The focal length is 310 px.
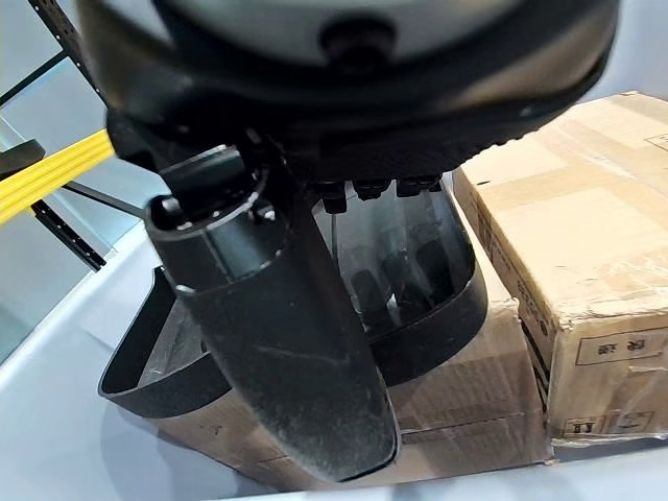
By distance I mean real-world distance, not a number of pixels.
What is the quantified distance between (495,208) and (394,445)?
222 mm

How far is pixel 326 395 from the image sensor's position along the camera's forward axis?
6.6 centimetres

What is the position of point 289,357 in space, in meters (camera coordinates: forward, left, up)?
(0.061, 0.008, -0.019)

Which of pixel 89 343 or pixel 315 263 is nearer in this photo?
pixel 315 263

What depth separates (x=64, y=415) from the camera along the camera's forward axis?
0.213m

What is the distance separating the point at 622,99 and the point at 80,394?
20.97 inches

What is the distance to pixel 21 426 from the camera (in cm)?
19.3

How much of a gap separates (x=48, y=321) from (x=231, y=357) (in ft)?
0.855

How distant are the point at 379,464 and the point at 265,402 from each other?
39 millimetres

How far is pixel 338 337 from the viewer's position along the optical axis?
0.210ft

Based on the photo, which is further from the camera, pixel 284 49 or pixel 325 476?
pixel 325 476

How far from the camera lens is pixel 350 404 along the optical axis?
0.226 feet

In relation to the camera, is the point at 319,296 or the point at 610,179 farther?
the point at 610,179

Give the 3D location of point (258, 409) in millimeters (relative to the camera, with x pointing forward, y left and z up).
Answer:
(67, 16, -31)

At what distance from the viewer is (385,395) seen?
7.8 cm

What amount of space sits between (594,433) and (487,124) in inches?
8.76

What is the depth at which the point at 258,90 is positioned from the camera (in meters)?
0.049

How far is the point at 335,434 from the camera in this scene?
0.072 meters

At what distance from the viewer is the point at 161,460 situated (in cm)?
25.1

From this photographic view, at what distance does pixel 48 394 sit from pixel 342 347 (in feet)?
0.831

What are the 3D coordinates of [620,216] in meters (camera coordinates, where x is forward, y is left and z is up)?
(0.203, -0.187, 0.029)

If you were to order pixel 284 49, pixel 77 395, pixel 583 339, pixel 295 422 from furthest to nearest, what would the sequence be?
pixel 77 395
pixel 583 339
pixel 295 422
pixel 284 49

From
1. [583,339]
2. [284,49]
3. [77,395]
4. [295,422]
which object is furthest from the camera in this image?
[77,395]
